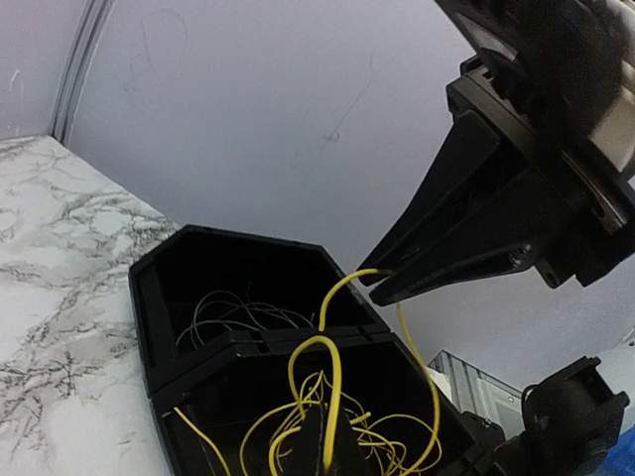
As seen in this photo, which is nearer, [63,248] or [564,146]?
[564,146]

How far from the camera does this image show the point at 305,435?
0.240 ft

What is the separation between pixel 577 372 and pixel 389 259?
22.1 centimetres

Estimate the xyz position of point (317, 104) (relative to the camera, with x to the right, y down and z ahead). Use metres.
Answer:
(-0.008, -0.165, 0.372)

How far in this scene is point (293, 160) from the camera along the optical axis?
0.397m

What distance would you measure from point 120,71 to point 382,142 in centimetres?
40.8

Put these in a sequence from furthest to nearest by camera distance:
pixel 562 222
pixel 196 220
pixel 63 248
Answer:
pixel 196 220, pixel 63 248, pixel 562 222

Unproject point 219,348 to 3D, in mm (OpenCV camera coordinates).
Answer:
(-56, 56, 169)

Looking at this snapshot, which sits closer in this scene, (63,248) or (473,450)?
(473,450)

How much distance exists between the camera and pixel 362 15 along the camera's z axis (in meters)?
0.329

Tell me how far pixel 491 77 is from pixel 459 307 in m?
0.359

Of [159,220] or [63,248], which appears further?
[159,220]

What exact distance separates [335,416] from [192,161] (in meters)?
0.416

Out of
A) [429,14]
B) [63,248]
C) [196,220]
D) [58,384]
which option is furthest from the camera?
[196,220]

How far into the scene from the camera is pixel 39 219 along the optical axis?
0.255 metres

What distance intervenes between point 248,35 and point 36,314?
1.250 feet

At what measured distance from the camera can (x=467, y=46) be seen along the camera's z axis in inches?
12.41

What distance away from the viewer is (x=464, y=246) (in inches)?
4.32

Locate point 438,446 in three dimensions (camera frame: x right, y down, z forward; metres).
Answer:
(0.081, 0.142, 0.198)

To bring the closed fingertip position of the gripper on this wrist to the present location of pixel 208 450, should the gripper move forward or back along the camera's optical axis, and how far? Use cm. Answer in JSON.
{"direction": "forward", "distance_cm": 4.7}

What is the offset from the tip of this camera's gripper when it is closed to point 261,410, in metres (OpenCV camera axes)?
(-0.044, 0.060, 0.116)

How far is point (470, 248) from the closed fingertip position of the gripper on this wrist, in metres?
0.074

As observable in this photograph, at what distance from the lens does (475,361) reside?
43.6 centimetres

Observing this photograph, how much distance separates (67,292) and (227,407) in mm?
164

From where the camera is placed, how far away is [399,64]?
1.117 feet

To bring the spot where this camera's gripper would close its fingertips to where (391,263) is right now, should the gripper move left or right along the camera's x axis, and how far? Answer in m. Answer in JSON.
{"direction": "right", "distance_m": 0.027}

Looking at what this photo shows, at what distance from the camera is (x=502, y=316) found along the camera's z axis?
1.335ft
